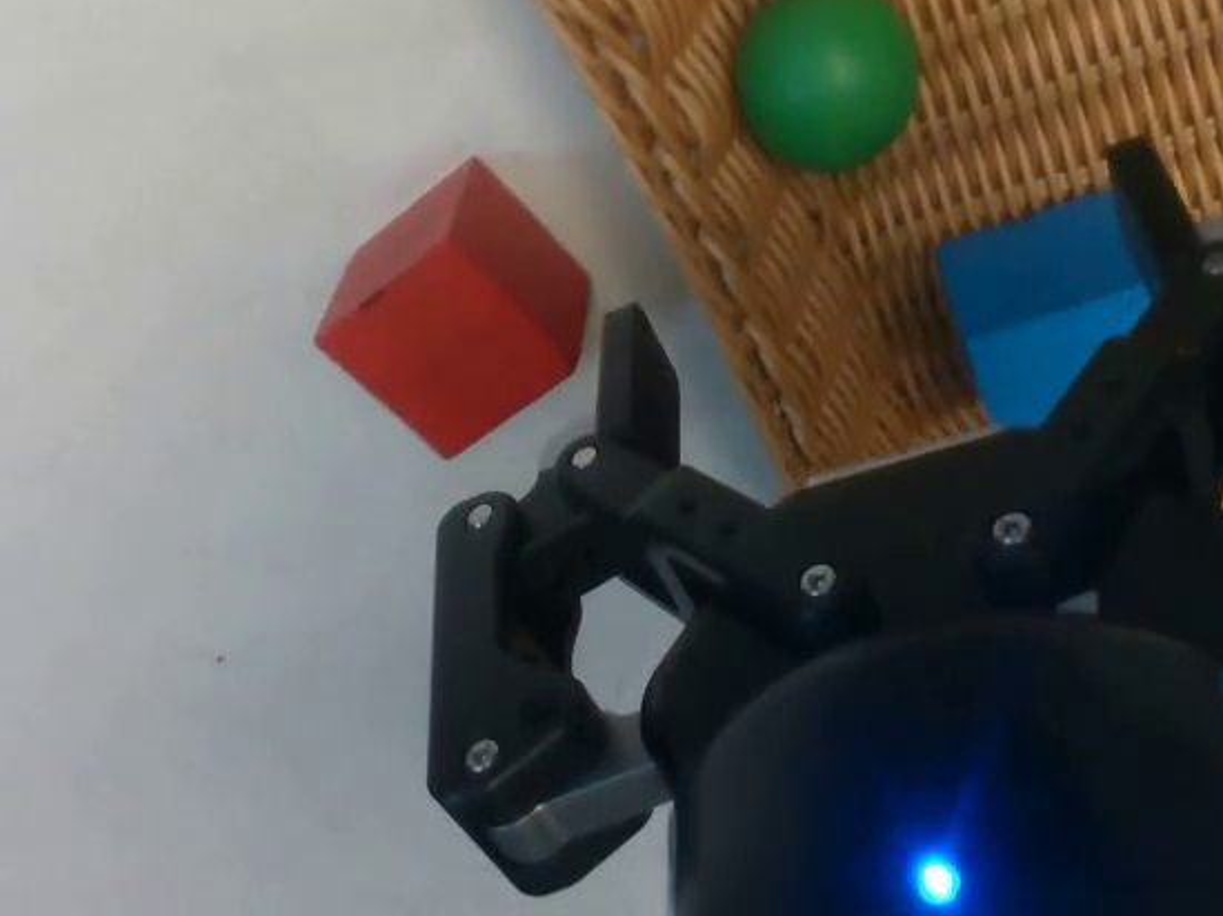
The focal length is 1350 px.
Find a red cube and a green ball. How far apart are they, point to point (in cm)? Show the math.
Red cube: at (454, 310), depth ≈ 33.9 cm
Green ball: at (828, 72), depth ≈ 31.3 cm
Gap across the image ≈ 10.5 cm
Depth gap = 33.9 - 31.3 = 2.6 cm
Total distance = √(gap across the image² + depth gap²) = √(10.5² + 2.6²) = 10.8 cm
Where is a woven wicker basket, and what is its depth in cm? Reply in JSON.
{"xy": [679, 196], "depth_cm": 31.4}
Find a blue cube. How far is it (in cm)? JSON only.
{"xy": [1043, 305], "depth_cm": 32.7}
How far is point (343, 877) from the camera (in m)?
0.547
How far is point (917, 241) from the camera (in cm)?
37.1
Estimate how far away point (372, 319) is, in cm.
34.1
